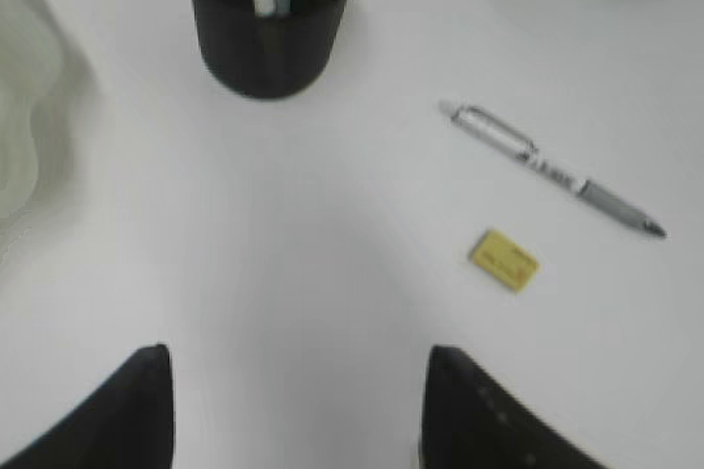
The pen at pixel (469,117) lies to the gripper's right.
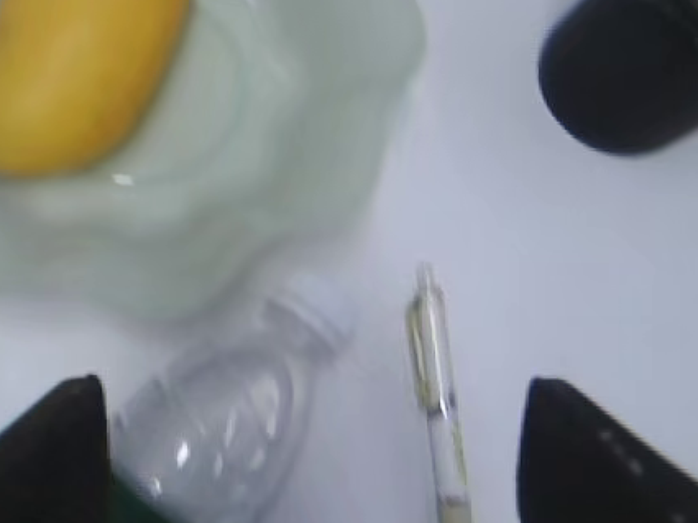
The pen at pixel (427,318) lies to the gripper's right.
